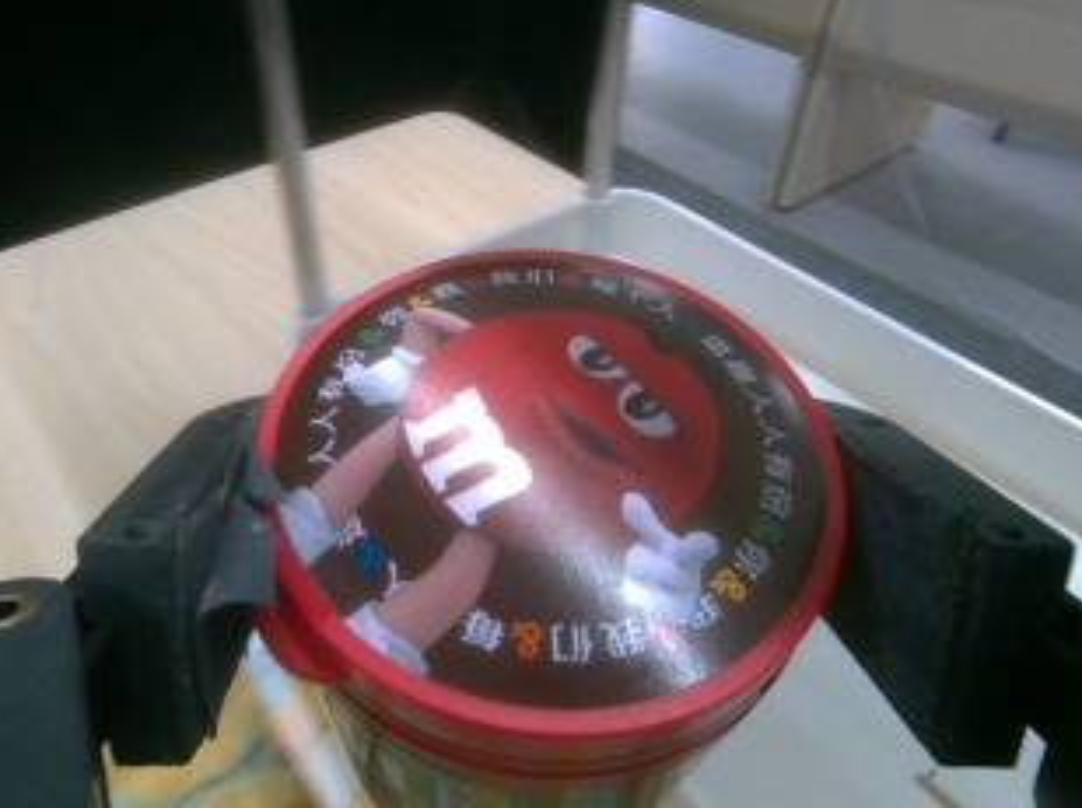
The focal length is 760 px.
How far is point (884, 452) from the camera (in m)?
0.082
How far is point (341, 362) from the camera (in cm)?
9.1
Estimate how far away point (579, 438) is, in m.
0.085
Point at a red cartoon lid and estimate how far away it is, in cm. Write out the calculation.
Pixel: (548, 445)
Edges: (288, 494), (842, 494)
Span in pixels = 842 - 288 = 554 px
Physical span: about 5.9 cm
Depth = focal length * physical span / span in pixels = 760 * 5.9 / 554 = 8.1 cm
